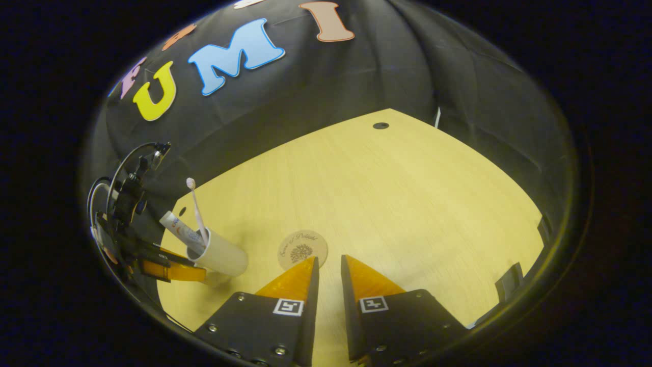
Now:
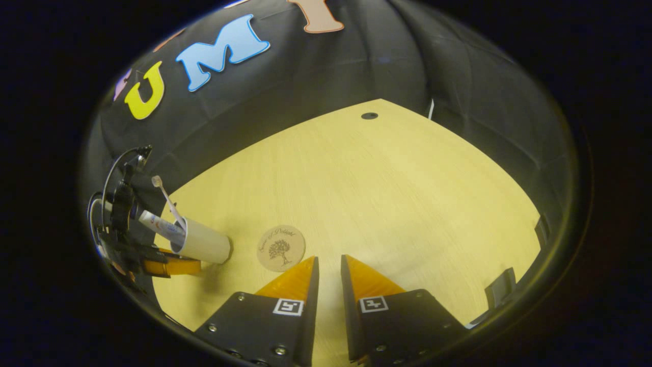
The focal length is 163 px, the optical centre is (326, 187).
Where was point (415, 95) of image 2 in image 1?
[423, 105]
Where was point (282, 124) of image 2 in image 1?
[296, 132]
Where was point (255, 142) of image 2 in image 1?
[269, 149]
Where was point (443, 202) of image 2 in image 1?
[454, 206]
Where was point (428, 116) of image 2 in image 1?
[435, 125]
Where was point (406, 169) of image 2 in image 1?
[419, 177]
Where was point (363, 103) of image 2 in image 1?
[374, 113]
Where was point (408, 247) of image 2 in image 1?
[424, 248]
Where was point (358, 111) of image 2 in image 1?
[370, 121]
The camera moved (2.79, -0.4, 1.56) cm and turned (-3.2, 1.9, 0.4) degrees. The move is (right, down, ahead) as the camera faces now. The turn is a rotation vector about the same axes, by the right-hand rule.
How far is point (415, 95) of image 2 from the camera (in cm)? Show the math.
Same point in image 1: (423, 105)
Lens distortion: too large to triangulate
Depth by eye ≈ 55.2 cm
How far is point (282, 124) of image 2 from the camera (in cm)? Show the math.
Same point in image 1: (296, 132)
Lens distortion: too large to triangulate
Depth by eye ≈ 57.1 cm
